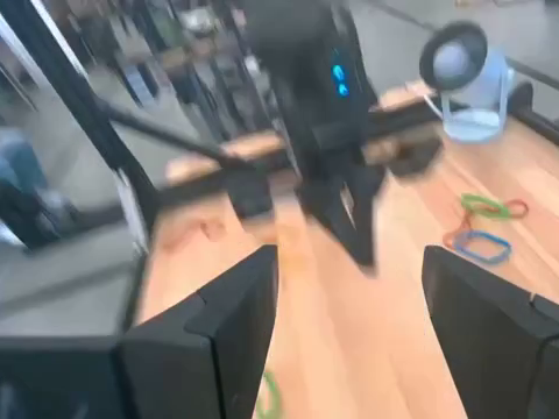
1. Distance between pixel column 366, row 350 and pixel column 474, row 395 please
Measure in cm.
36.7 centimeters
2. Can you measure pixel column 388, row 62 to pixel column 259, row 262 in cm?
338.3 centimeters
3. please estimate depth for pixel column 388, row 62
Measure in cm.
309.2 centimeters
4. Which has the larger depth value, pixel column 474, row 395 or pixel column 167, row 101?
Pixel column 167, row 101
5. How far back from the lens is pixel column 226, row 283 in cm?
8.1 centimeters
6. What's the depth of pixel column 366, row 350 in this frame in cm?
41.7 centimeters
7. Given pixel column 259, row 262 and pixel column 475, row 262, return the one farther from the camera.
Pixel column 475, row 262
